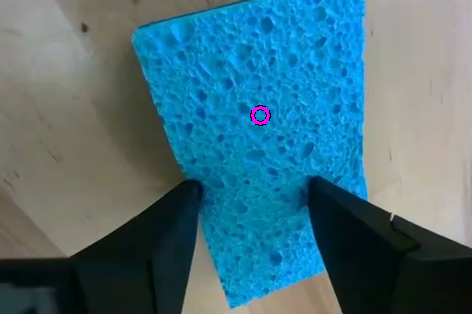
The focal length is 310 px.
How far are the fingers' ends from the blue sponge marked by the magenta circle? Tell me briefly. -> It's 1.3 in.
